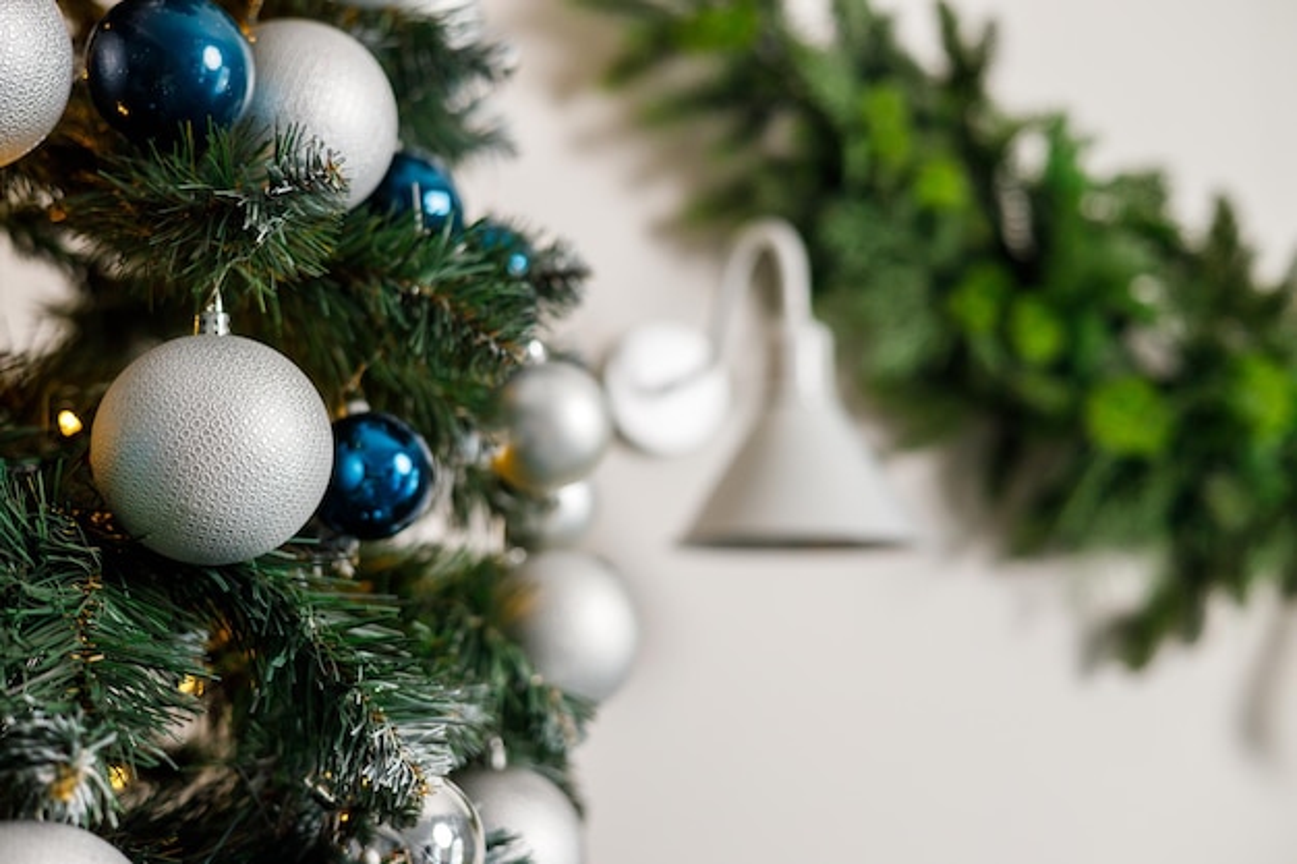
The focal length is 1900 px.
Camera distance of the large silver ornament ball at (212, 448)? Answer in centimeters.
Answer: ~60.1 cm
